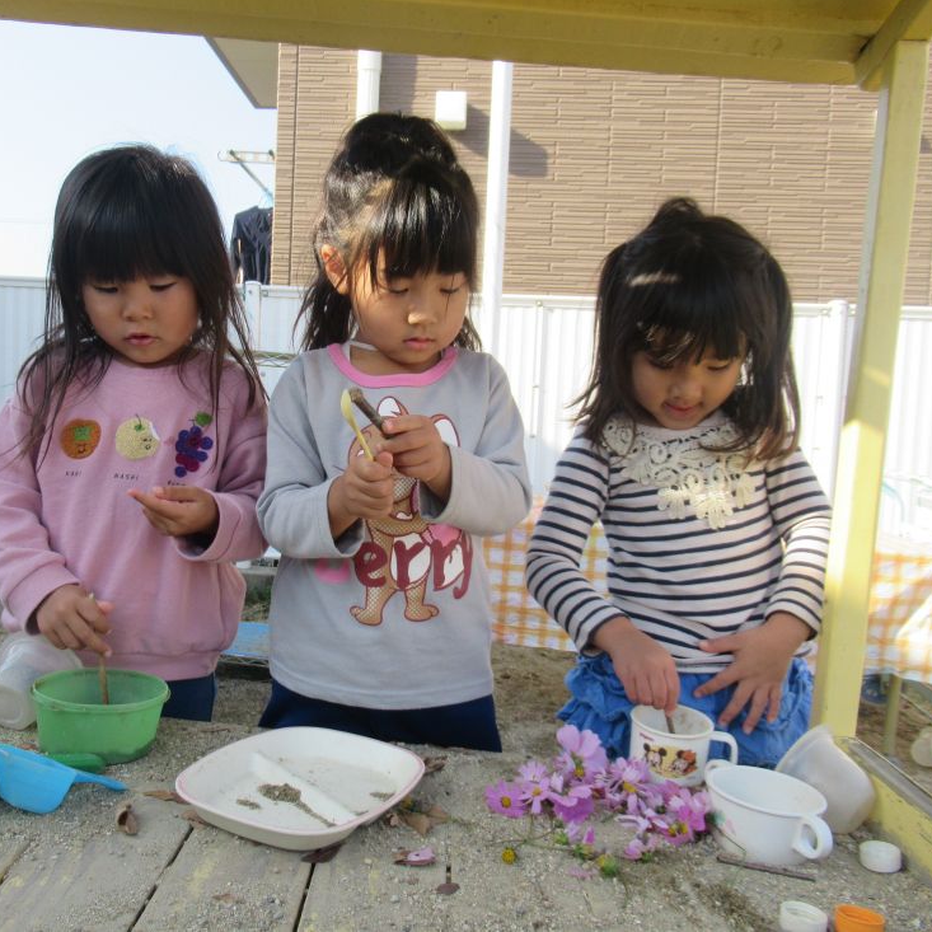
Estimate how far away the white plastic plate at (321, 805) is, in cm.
108.5
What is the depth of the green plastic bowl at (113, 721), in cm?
112.9
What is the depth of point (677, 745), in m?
1.132
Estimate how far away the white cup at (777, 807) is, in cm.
96.9
